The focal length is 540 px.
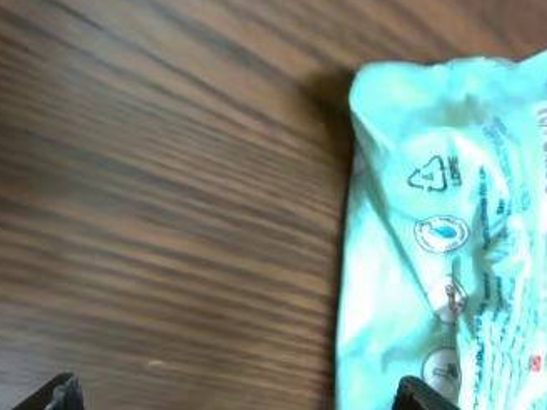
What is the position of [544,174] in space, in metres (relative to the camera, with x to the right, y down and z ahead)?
(0.066, -0.008, 0.137)

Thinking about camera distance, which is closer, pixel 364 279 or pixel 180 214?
pixel 180 214

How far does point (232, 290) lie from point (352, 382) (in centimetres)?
4.6

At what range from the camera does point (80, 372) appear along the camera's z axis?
124mm

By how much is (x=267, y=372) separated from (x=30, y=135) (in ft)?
0.287

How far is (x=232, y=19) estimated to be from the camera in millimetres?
123

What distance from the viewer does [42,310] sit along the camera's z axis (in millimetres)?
117

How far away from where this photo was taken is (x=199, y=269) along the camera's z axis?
0.133 m

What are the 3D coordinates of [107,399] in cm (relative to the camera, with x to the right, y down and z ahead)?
(-4.0, 4.7, 12.8)

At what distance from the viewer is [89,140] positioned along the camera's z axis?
0.114 meters

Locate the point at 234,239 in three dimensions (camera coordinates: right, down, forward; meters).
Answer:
(-0.010, 0.009, 0.136)

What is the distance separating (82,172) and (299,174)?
5.4 centimetres

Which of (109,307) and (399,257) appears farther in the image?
(399,257)

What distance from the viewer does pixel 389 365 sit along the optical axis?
5.99 inches

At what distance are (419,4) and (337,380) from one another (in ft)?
0.349

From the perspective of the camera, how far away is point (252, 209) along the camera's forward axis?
0.136 m

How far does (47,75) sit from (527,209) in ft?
0.376

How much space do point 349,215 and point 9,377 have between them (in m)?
0.093

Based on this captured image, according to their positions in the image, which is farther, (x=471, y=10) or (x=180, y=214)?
(x=471, y=10)

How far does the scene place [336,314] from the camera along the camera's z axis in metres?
0.157

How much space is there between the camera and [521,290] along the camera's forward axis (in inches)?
5.51
